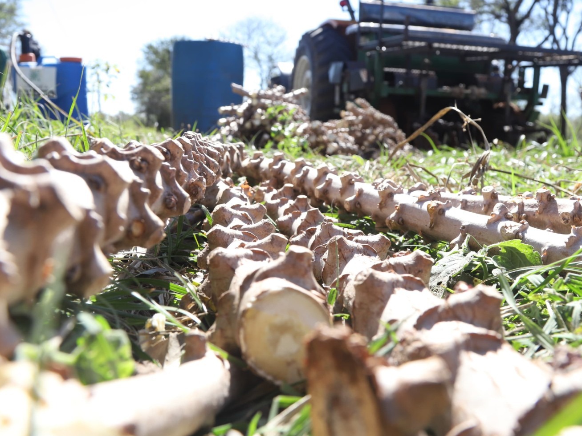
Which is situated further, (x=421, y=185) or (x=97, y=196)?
(x=421, y=185)

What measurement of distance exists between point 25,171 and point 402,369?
0.60 metres

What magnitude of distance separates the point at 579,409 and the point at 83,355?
0.64 m

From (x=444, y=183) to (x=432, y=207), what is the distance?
1097 millimetres

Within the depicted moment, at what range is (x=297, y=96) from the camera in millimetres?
6233

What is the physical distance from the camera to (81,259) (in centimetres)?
85

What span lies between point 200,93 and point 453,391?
895cm

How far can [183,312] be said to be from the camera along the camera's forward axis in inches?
52.1

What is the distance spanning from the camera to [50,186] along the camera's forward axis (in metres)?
0.73

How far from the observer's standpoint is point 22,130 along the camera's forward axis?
2002 mm

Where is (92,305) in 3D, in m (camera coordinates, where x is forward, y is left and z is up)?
(1.27, 0.45, -0.20)

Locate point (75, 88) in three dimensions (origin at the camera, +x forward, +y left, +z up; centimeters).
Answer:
(887, 346, 208)

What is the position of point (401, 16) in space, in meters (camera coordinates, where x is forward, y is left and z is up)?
(9.82, -1.99, 3.64)

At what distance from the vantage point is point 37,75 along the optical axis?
9350 millimetres

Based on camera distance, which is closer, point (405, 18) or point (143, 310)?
point (143, 310)

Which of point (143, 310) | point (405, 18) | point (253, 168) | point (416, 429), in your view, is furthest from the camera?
point (405, 18)

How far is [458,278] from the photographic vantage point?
166 centimetres

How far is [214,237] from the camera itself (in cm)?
152

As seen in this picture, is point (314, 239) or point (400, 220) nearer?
point (314, 239)

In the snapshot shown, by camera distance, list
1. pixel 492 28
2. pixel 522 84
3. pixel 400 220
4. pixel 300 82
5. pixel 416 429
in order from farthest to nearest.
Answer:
pixel 492 28 > pixel 300 82 > pixel 522 84 > pixel 400 220 > pixel 416 429

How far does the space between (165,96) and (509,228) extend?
33980mm

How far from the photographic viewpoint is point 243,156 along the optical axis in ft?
11.2

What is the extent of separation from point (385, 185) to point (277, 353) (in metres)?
1.34
